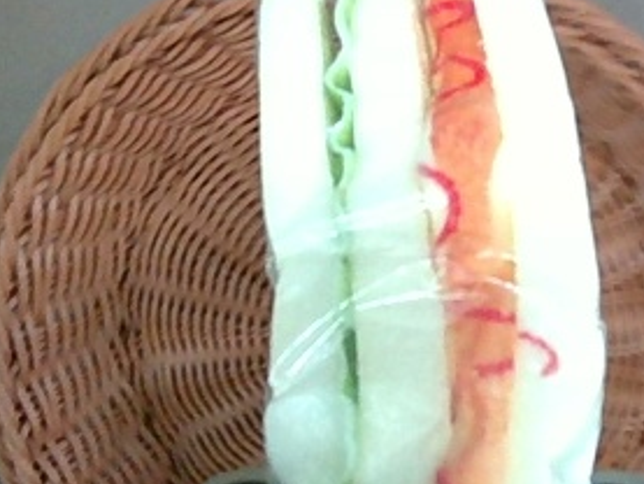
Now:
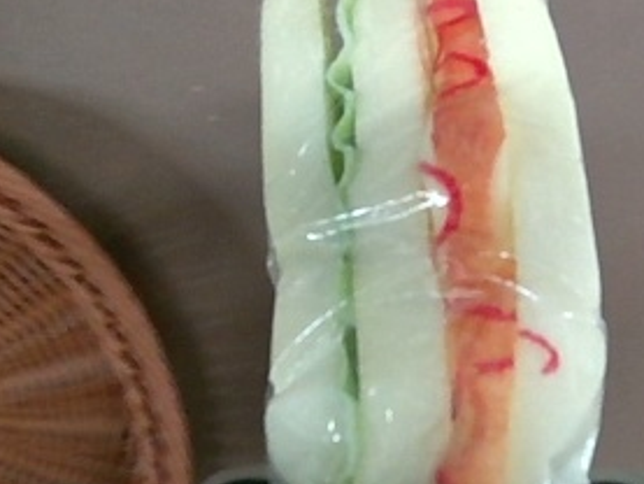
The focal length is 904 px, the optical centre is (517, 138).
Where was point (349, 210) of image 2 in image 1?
moved
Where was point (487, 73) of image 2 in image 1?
moved
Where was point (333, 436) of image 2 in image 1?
moved
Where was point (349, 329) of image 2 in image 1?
moved
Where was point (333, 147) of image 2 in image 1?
moved
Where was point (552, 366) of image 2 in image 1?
moved
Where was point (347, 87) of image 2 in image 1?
moved
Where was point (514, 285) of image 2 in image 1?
moved
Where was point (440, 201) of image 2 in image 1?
moved
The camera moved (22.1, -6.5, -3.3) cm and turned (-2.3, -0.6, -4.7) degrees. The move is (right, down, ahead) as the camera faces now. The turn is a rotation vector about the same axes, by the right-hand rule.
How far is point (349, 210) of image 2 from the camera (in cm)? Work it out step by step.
Same point in image 1: it moved, so can't triangulate
Depth ≈ 13.9 cm
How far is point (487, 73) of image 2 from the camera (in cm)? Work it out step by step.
Same point in image 1: it moved, so can't triangulate
Depth ≈ 15.1 cm
